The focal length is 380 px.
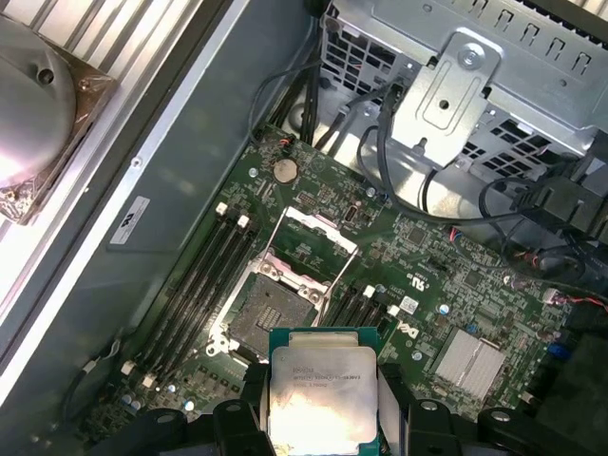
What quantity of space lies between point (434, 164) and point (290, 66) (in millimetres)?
155

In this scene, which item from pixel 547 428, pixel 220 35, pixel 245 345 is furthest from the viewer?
pixel 245 345

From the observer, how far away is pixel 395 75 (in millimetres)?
272

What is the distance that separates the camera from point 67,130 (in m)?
0.333

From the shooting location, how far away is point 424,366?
0.309 metres

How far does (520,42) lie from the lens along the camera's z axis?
240 millimetres

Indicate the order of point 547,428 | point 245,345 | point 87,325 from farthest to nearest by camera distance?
point 245,345
point 87,325
point 547,428

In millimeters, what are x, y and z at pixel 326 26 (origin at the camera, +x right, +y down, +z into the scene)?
(17, -144, 262)

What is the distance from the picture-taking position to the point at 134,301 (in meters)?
0.289

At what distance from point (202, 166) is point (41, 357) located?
14.6 centimetres

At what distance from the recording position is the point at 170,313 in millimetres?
313

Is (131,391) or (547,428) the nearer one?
(547,428)

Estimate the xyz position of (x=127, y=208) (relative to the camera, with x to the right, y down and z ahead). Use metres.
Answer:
(-0.091, -0.012, 0.198)

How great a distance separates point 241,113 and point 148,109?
10.7 cm

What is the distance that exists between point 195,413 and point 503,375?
0.256 m

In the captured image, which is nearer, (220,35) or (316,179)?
(220,35)

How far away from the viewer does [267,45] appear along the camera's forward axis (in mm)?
240

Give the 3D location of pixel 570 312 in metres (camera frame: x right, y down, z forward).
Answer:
(0.223, 0.066, 0.309)

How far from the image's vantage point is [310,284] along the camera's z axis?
12.10 inches

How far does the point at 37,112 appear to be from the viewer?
30.3 cm

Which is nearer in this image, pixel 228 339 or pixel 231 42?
pixel 231 42

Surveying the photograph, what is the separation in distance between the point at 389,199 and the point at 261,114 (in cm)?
12.9

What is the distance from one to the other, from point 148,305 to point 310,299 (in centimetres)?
13.5
